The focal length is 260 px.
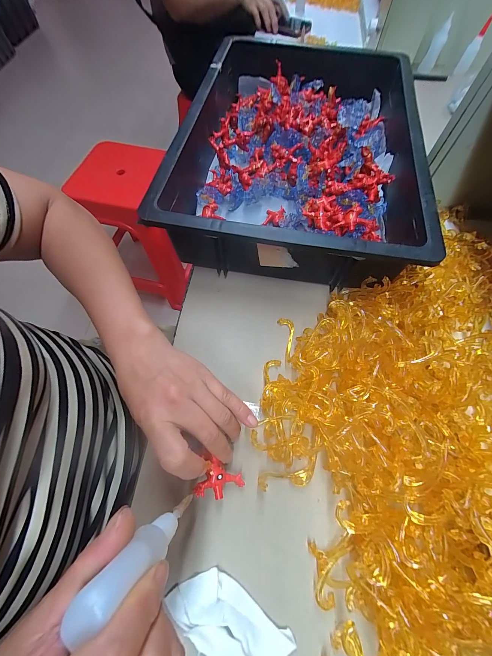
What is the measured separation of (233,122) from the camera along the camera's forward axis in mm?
451

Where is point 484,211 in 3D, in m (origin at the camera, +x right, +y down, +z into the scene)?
(0.364, -0.178, 0.386)

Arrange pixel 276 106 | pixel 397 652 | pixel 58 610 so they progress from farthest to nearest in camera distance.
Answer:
pixel 276 106 → pixel 397 652 → pixel 58 610

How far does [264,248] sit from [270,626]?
0.329 m

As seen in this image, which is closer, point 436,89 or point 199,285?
point 199,285

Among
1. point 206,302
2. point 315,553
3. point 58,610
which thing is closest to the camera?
point 58,610

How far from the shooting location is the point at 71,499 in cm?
23.8

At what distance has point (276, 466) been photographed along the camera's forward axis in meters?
0.255

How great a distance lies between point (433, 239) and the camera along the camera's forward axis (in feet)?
0.851

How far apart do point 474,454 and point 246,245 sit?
28.8cm

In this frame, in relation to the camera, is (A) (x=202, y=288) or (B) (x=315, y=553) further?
(A) (x=202, y=288)

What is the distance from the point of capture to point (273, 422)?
0.831 ft

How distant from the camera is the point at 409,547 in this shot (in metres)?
0.198

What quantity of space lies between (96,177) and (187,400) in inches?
49.31

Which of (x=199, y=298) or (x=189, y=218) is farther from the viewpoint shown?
(x=199, y=298)

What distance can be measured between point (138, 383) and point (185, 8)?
1482 mm

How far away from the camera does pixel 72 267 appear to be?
27.1 cm

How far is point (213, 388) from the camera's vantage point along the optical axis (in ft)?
0.748

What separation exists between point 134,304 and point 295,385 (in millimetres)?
185

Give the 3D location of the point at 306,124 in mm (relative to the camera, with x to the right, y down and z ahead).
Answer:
(96, -319, 406)

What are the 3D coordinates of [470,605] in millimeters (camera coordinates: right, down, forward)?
(158, 195, 177)

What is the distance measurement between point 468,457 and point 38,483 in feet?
1.193

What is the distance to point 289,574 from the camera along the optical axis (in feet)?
0.729
